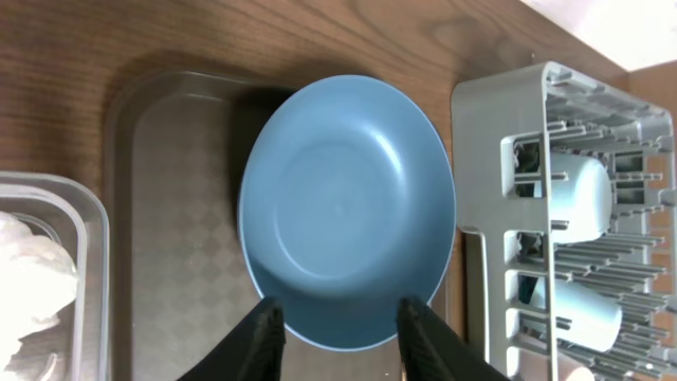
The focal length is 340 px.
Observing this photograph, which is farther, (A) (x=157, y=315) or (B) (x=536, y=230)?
(B) (x=536, y=230)

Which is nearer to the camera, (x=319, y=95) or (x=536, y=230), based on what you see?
(x=319, y=95)

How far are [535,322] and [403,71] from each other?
0.926ft

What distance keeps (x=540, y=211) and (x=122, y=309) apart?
34.4 cm

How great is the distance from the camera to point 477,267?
1.244ft

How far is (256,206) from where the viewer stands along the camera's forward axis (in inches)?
9.48

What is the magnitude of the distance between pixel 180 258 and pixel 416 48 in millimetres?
305

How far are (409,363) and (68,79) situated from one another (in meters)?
0.230

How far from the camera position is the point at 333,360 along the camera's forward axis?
0.951 feet

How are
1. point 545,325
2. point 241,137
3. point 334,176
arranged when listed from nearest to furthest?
point 241,137 < point 334,176 < point 545,325

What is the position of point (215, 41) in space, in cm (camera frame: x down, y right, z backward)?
(-10.6, -8.9, -24.2)

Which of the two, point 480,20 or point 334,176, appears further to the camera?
point 480,20

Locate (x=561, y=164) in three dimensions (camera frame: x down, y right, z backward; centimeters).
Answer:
(-3.1, 25.4, -39.3)

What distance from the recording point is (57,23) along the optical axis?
19.2cm

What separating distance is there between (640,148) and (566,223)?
16.71 inches

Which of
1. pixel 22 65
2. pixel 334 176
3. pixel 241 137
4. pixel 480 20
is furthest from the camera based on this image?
pixel 480 20

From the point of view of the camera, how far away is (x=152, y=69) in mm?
218

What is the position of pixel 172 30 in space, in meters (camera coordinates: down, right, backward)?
(-0.107, -0.112, -0.226)

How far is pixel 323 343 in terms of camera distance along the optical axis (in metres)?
0.230

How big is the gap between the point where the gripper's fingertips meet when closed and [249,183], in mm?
140

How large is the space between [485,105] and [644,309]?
1.797 ft

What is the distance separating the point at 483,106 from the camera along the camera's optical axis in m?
0.365

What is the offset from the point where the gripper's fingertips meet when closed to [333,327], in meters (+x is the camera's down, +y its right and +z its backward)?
(0.067, -0.005, -0.159)

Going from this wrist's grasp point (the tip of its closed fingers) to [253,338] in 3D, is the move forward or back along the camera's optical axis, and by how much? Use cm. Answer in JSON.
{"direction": "back", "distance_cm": 2.7}

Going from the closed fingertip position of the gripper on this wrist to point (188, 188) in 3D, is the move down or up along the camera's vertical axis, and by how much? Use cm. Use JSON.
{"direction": "up", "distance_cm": 3.5}

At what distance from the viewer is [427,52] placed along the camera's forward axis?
14.76 inches

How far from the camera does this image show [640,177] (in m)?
0.621
